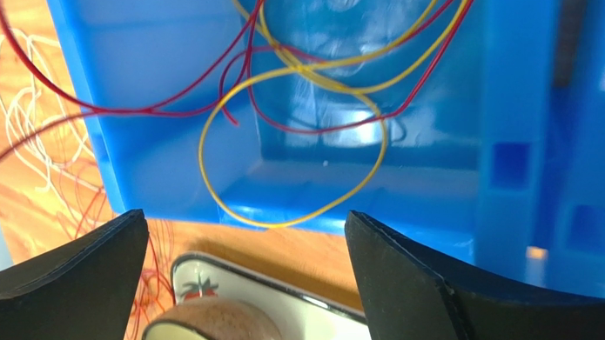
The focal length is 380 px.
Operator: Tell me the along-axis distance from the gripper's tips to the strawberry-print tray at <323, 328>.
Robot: 0.5 cm
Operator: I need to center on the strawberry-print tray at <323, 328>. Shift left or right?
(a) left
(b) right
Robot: b
